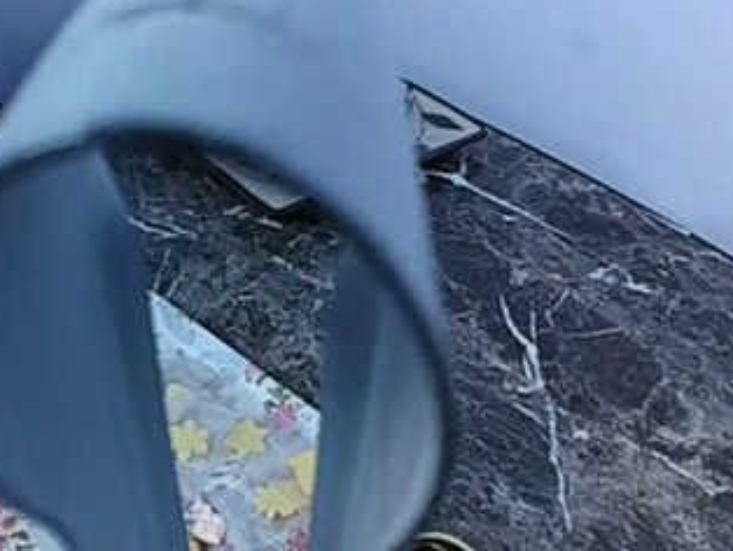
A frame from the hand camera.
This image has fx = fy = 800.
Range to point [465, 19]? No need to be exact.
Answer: 26 in
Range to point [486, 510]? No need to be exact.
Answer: 15 in
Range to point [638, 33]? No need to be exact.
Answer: 22 in
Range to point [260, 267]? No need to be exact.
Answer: 20 in
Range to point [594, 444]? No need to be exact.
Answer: 16 in
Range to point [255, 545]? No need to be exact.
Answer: 13 in
